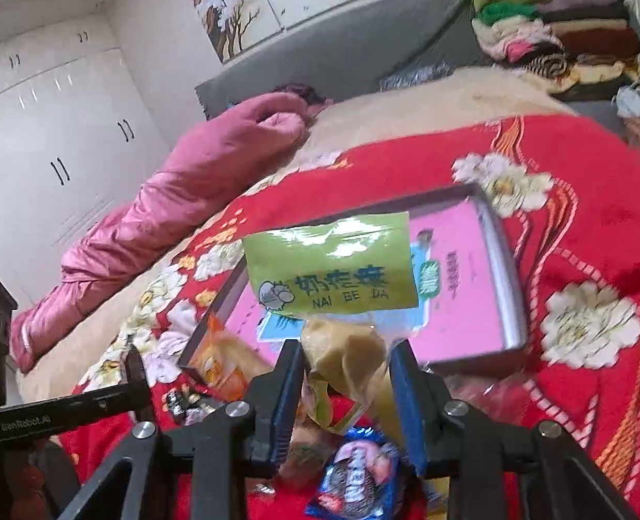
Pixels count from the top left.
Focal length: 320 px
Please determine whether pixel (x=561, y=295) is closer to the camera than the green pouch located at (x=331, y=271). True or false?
false
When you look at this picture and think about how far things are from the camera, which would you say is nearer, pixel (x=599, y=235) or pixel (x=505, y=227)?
pixel (x=599, y=235)
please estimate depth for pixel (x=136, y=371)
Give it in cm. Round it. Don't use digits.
eighteen centimetres
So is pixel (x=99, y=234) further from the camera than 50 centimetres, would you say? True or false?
true
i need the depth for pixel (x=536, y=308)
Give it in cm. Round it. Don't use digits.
nineteen centimetres
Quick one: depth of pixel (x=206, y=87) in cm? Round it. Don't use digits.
two hundred twenty-two centimetres
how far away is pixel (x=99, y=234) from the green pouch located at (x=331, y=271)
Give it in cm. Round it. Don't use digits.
eighty-nine centimetres
